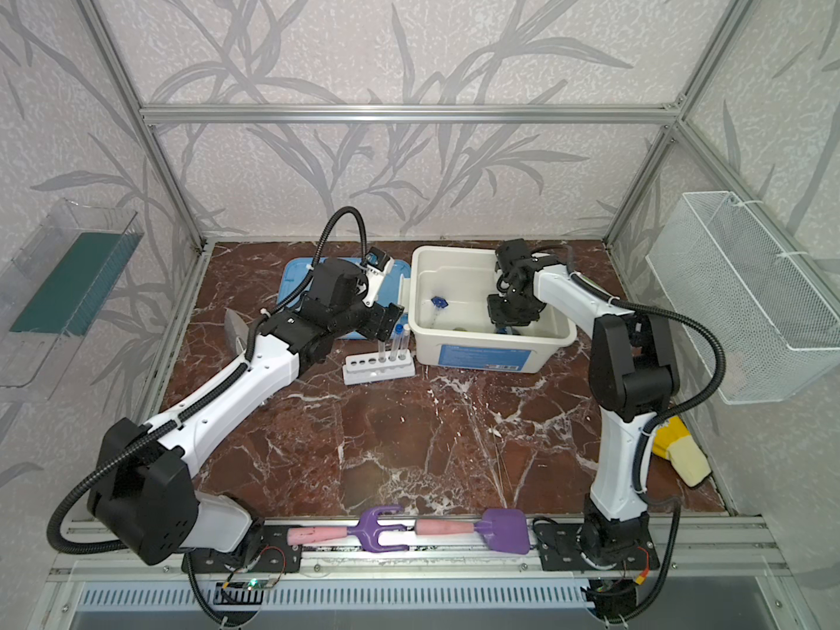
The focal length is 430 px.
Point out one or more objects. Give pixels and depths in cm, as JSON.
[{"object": "white test tube rack", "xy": [359, 369], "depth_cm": 95.4}, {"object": "purple garden fork pink handle", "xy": [367, 529], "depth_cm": 76.3}, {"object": "purple garden spade pink handle", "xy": [504, 530], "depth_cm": 77.5}, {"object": "green mat in shelf", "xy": [81, 281], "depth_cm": 66.2}]
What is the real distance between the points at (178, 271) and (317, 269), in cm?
76.6
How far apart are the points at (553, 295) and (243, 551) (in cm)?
63.0
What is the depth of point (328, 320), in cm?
61.4
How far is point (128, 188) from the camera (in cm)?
97.0
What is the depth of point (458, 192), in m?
1.181
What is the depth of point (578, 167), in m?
1.121
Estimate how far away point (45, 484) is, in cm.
73.8
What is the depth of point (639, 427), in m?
0.583
